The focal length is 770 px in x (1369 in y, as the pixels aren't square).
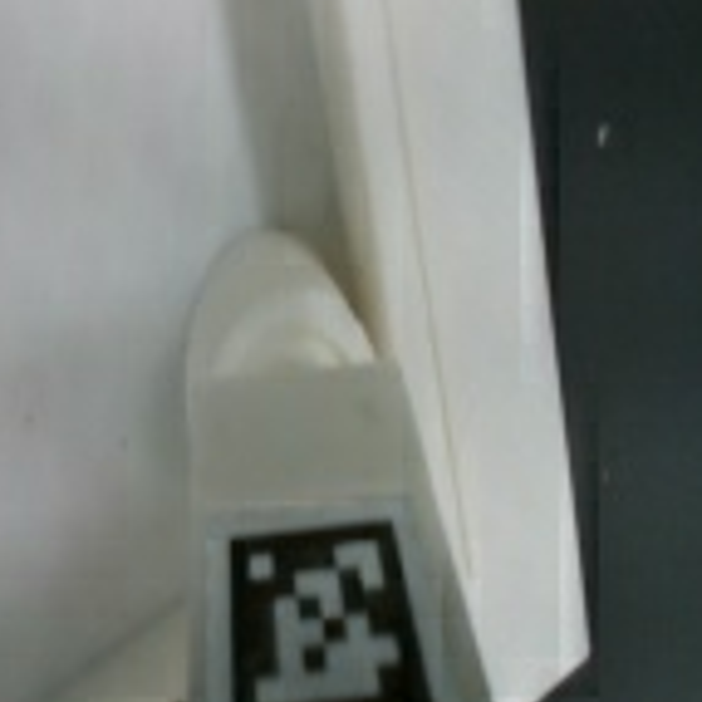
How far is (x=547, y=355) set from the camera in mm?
137

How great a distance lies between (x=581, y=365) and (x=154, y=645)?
0.10m

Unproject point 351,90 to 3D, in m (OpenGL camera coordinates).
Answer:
(0.000, 0.023, -0.121)

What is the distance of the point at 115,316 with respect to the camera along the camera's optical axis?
141 millimetres

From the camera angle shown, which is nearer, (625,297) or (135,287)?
(135,287)

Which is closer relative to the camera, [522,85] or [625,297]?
[522,85]

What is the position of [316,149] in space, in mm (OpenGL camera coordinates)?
(-7, 21, -146)

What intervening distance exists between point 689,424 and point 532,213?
7.3 cm

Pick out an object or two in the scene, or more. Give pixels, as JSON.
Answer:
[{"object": "leg", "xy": [326, 522]}]

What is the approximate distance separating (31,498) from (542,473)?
0.307 feet

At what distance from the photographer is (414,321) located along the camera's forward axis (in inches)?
5.08

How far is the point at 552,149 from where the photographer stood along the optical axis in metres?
0.16

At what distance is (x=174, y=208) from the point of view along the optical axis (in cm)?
14.1

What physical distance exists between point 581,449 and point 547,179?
36 mm

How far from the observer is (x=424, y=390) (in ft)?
0.43

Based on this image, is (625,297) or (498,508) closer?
(498,508)

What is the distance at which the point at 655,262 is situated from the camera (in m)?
0.17

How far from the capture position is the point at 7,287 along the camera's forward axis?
13.5 cm
